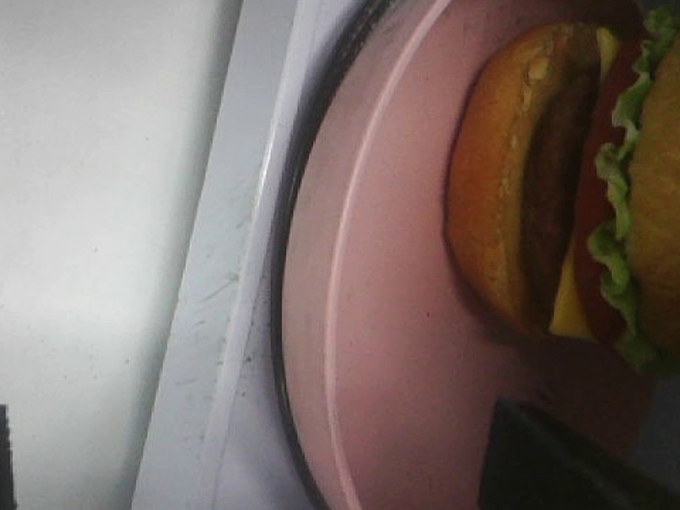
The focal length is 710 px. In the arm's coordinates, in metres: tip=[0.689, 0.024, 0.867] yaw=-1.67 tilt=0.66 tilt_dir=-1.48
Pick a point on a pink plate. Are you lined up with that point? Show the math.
Pink plate: pixel (400, 366)
Spot straight below the gripper: (7, 301)
Gap right in the image ≈ 0.110 m
Gap up in the image ≈ -0.029 m
Image right, in the arm's axes = (cos(yaw), sin(yaw)) = (cos(-1.67), sin(-1.67)) = (-0.099, -0.995)
Image up, in the arm's axes = (-sin(yaw), cos(yaw)) = (0.995, -0.099)
Move = gap right * image right + gap up * image up = 0.110 * (-0.099, -0.995) + (-0.029) * (0.995, -0.099) = (-0.040, -0.107) m
Goal = tip + move = (0.689, 0.024) + (-0.040, -0.107) = (0.649, -0.083) m
Length of the move = sqrt((-0.040)^2 + (-0.107)^2) = 0.114 m
Lined up (within 0.02 m)? 0.114 >= 0.02, so no
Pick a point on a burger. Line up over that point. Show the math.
Burger: pixel (574, 191)
Spot straight below the gripper: (7, 301)
Gap right in the image ≈ 0.134 m
Gap up in the image ≈ 0.032 m
Image right, in the arm's axes = (cos(yaw), sin(yaw)) = (cos(-1.67), sin(-1.67)) = (-0.099, -0.995)
Image up, in the arm's axes = (-sin(yaw), cos(yaw)) = (0.995, -0.099)
Move = gap right * image right + gap up * image up = 0.134 * (-0.099, -0.995) + 0.032 * (0.995, -0.099) = (0.019, -0.136) m
Goal = tip + move = (0.689, 0.024) + (0.019, -0.136) = (0.708, -0.112) m
Length of the move = sqrt(0.019^2 + (-0.136)^2) = 0.137 m
Lined up before moving (within 0.02 m)? 0.137 >= 0.02, so no
